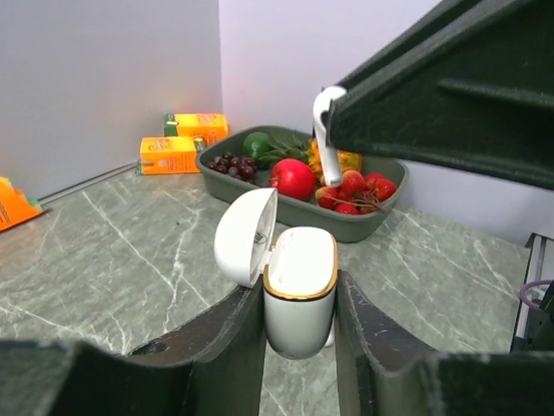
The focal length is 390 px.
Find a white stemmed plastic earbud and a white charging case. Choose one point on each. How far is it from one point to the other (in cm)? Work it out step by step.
White stemmed plastic earbud: at (331, 163), depth ≈ 12.7 cm
White charging case: at (299, 267), depth ≈ 12.3 cm
Offset in the image plane ≈ 3.5 cm
Depth offset = 12.7 - 12.3 = 0.4 cm
Distance = sqrt(offset in the image plane^2 + depth offset^2) = sqrt(3.5^2 + 0.4^2) = 3.5 cm
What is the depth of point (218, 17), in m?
0.812
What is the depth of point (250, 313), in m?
0.106
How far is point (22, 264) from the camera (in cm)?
51.9
